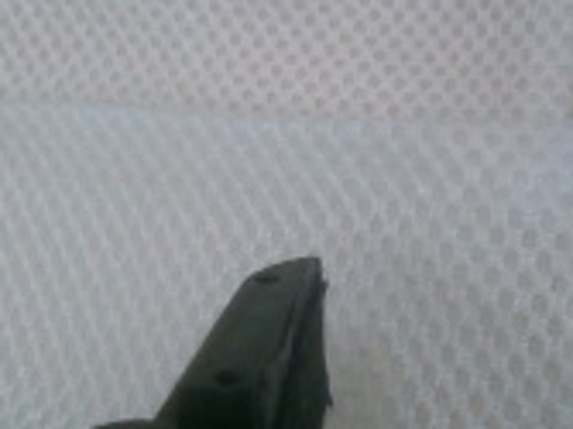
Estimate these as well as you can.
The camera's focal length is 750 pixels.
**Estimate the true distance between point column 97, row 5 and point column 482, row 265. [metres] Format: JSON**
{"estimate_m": 0.107}

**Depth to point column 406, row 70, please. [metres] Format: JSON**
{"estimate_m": 0.145}

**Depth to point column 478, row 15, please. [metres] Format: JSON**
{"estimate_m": 0.148}

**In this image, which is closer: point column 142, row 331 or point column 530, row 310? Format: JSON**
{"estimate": "point column 530, row 310"}

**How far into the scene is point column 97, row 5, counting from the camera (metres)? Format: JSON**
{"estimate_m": 0.171}

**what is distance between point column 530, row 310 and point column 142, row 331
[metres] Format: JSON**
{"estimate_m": 0.066}

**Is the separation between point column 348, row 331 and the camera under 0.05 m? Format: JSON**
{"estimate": false}

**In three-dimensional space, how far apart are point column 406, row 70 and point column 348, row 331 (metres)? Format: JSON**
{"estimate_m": 0.058}

